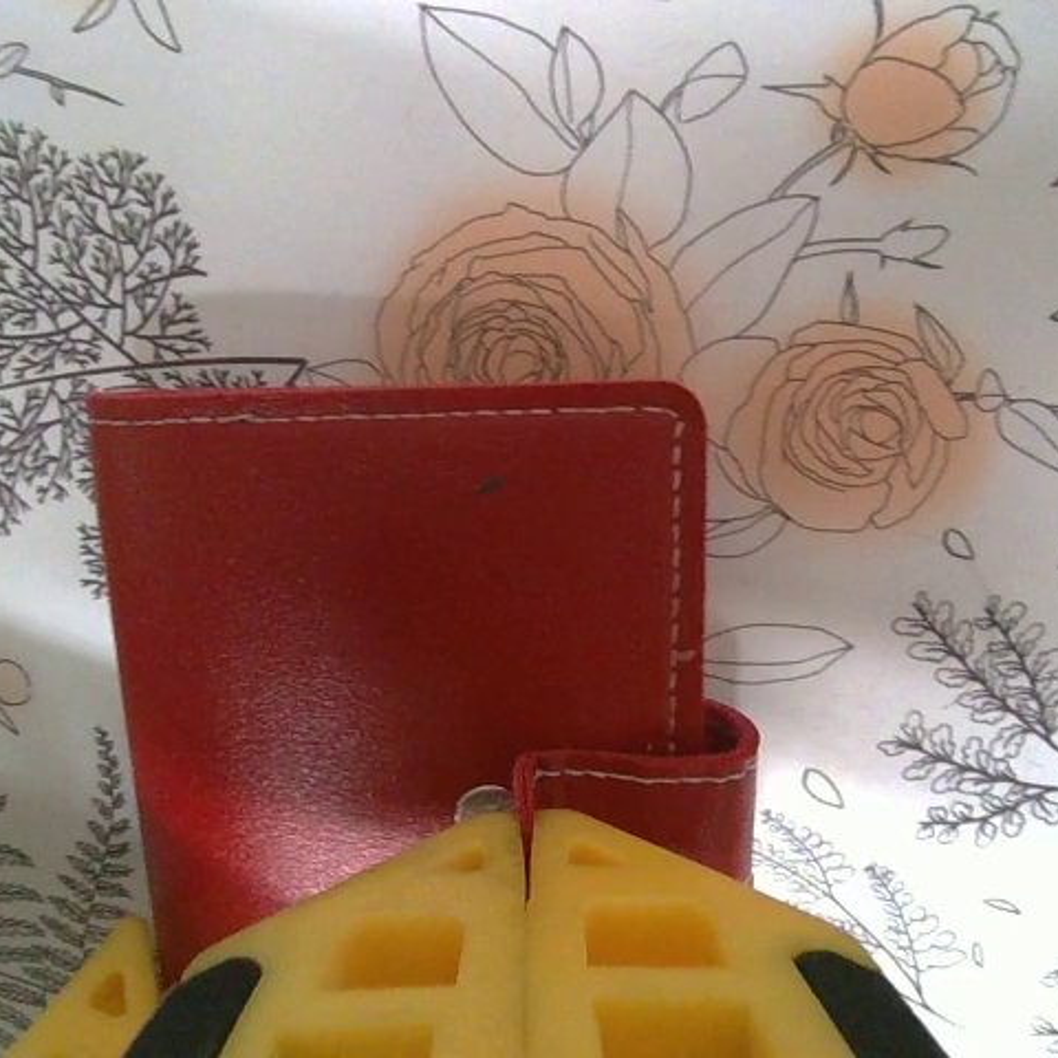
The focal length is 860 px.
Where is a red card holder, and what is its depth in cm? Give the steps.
Position in the image: (386, 642)
Endpoints: (121, 688), (704, 606)
Apparent size = sqrt((704 - 121)^2 + (688 - 606)^2) = 589 px
Real size: about 7.4 cm
Distance from the camera = focal length * real size / apparent size = 860 * 7.4 / 589 = 10.8 cm
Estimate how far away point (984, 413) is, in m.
0.105
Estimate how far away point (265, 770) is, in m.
0.107
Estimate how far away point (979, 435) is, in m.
0.105
